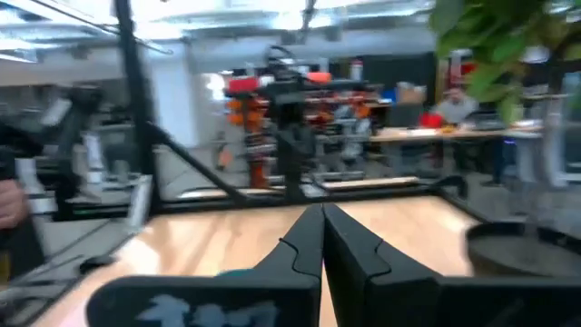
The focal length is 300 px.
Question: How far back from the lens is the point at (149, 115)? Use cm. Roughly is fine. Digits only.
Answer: 71

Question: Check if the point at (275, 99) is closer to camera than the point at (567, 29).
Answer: no

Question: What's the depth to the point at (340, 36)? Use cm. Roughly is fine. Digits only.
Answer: 443

